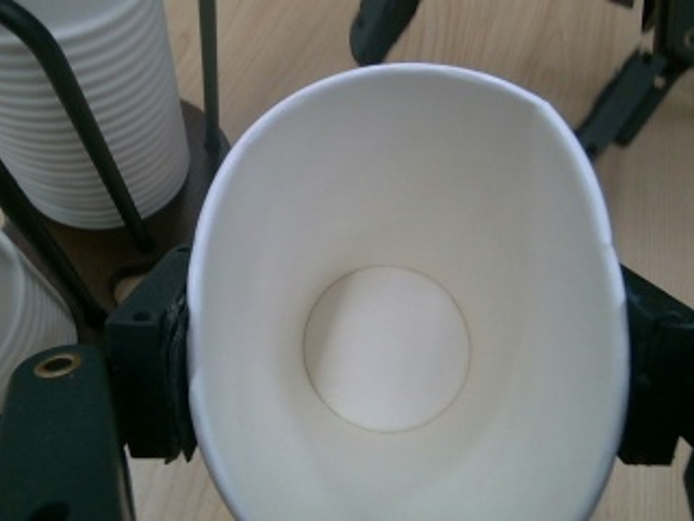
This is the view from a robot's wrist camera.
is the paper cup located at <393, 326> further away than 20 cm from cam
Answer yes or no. No
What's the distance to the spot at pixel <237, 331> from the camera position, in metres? I'd estimate 0.09 m.
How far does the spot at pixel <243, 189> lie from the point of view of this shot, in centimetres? Around 8 cm.
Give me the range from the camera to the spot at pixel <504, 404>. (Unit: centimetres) Approximately 10 cm.
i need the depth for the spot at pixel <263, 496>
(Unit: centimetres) Somewhere near 7 cm.
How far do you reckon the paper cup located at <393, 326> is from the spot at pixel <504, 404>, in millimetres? Close to 58 mm.
